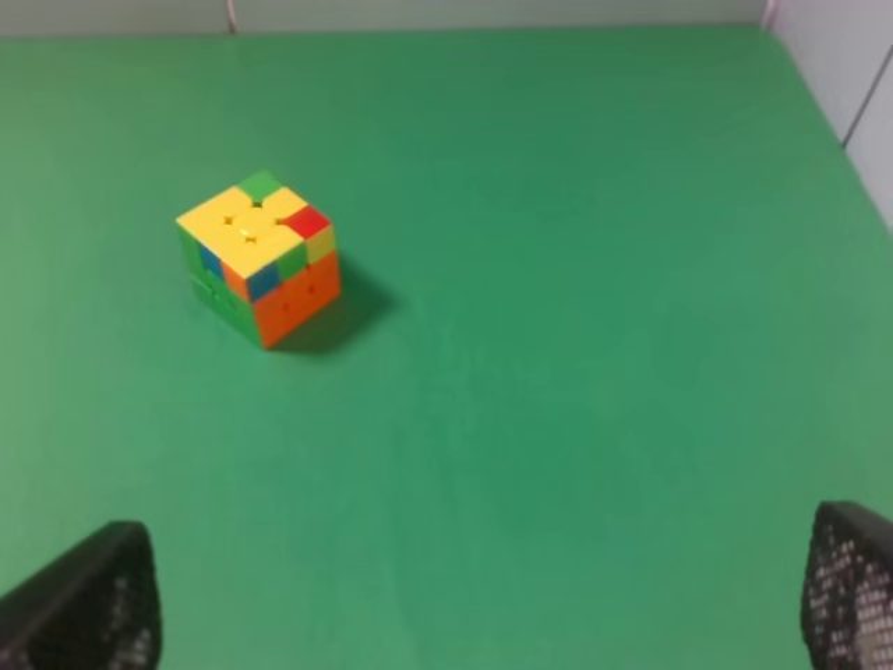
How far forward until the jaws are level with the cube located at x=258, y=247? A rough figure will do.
12 inches.
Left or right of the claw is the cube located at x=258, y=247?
Left.
